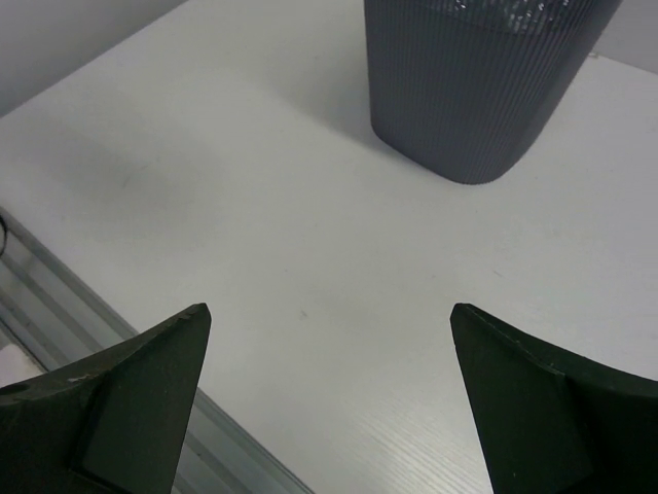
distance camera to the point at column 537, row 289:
412 mm
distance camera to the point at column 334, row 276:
432 mm
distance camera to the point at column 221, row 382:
380 mm
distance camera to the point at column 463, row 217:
462 mm
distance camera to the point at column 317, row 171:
506 mm
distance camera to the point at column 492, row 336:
110 mm
